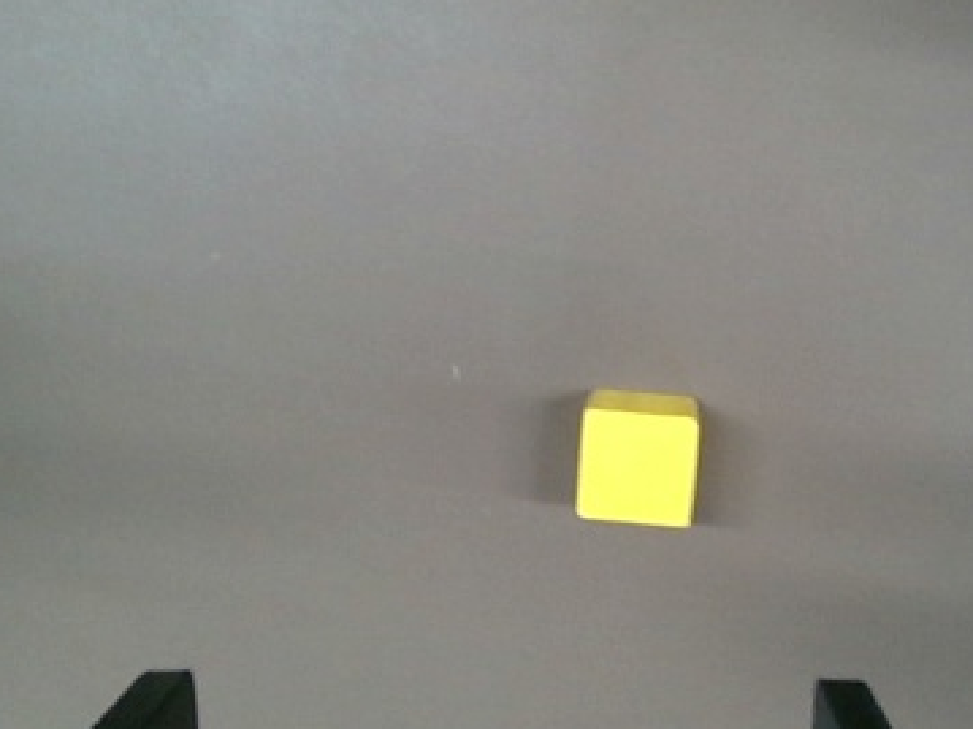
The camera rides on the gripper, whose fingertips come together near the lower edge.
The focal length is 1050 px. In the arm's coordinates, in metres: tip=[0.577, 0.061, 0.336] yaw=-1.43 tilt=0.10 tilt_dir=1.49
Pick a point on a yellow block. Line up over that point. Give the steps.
Yellow block: at (640, 434)
Where the gripper would land: (622, 382)
Gap right in the picture ≈ 0.011 m
Gap up in the picture ≈ -0.016 m
Picture right, in the arm's axes = (cos(yaw), sin(yaw)) = (cos(-1.43), sin(-1.43)) = (0.140, -0.990)
Picture up, in the arm's axes = (-sin(yaw), cos(yaw)) = (0.990, 0.140)
Move = gap right * picture right + gap up * picture up = 0.011 * (0.140, -0.990) + (-0.016) * (0.990, 0.140) = (-0.014, -0.013) m
Target = tip + move = (0.577, 0.061) + (-0.014, -0.013) = (0.563, 0.048) m
Length of the move = sqrt((-0.014)^2 + (-0.013)^2) = 0.019 m
Lined up already (within 0.02 m)? 0.019 < 0.02, so yes
